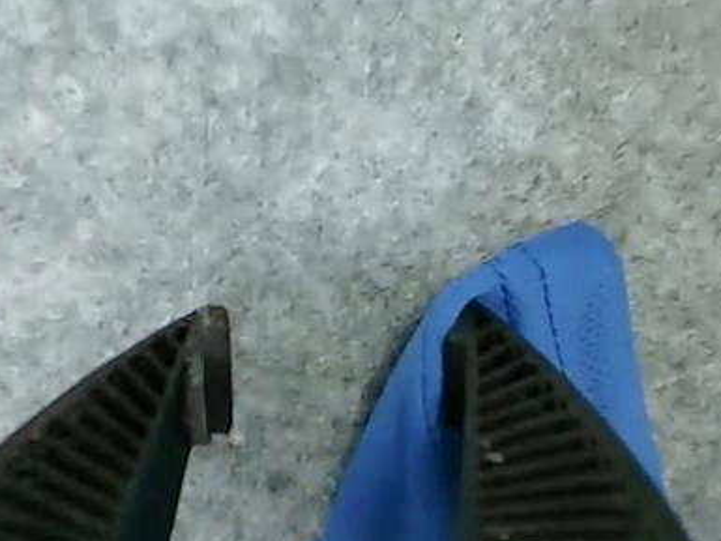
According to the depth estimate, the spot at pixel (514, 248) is 5.5 in from the camera.
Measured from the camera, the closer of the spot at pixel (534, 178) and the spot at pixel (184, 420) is the spot at pixel (184, 420).
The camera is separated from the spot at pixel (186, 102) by 4.9 in.
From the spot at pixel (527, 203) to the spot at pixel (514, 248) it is 0.3 in.
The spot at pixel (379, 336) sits 5.6 in from the camera.
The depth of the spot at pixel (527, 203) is 5.6 in.
